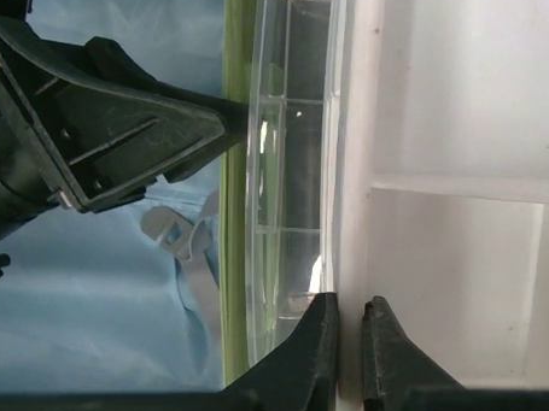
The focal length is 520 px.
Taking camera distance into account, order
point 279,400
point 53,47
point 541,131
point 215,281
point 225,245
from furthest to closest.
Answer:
point 215,281 > point 225,245 > point 53,47 > point 541,131 > point 279,400

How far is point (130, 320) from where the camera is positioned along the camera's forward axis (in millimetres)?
496

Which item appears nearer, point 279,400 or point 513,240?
point 279,400

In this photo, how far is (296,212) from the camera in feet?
1.167

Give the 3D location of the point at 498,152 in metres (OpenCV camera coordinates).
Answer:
(0.084, -0.020, 0.187)

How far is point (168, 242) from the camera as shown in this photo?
1.558 feet

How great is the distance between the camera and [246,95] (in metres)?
0.353

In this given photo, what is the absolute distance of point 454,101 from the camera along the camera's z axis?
0.188 meters

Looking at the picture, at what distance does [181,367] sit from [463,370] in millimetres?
341

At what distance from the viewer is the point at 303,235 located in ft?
1.172

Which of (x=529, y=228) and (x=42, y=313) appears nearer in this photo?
(x=529, y=228)

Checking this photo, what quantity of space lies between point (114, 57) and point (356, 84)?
0.833 ft

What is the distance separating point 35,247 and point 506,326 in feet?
1.477

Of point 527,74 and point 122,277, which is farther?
point 122,277

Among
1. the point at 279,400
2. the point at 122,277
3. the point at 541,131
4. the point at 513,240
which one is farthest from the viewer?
the point at 122,277

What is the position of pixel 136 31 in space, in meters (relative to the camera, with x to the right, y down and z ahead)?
(-0.115, -0.149, 0.485)

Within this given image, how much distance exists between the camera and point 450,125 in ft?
0.617

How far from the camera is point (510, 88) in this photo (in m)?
0.187

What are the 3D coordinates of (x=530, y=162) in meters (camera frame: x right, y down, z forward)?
(0.097, -0.017, 0.186)

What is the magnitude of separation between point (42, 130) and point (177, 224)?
207 millimetres

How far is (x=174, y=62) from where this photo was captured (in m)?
0.475

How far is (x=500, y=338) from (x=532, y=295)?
0.023 meters

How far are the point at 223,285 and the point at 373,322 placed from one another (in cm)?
25.2
